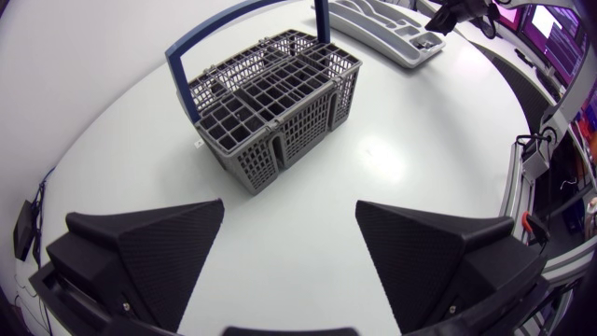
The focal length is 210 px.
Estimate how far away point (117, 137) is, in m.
0.381
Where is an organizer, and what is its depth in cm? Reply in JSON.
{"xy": [284, 120], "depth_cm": 22.2}
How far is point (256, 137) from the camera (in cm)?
20.6
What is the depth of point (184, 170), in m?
0.326
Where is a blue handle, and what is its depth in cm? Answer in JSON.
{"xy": [225, 17], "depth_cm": 16.3}
